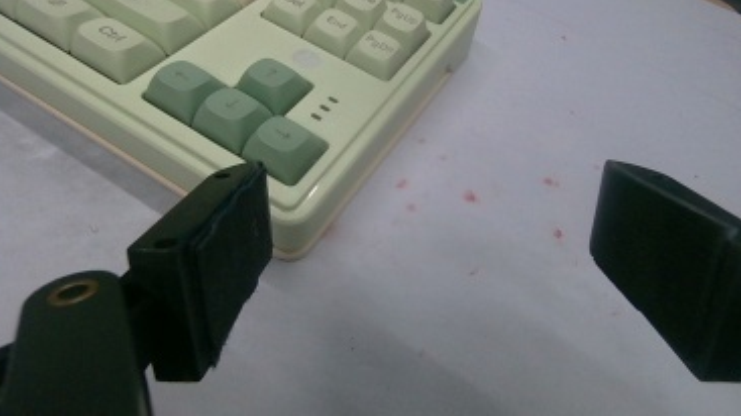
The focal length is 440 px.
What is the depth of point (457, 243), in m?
0.157
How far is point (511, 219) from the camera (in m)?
0.170
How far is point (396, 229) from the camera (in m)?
0.154
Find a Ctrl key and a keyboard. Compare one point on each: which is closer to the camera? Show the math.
Ctrl key: at (108, 47), depth ≈ 13.6 cm
Keyboard: at (227, 47), depth ≈ 15.6 cm
Comparison: 13.6 < 15.6
Closer to the camera: Ctrl key
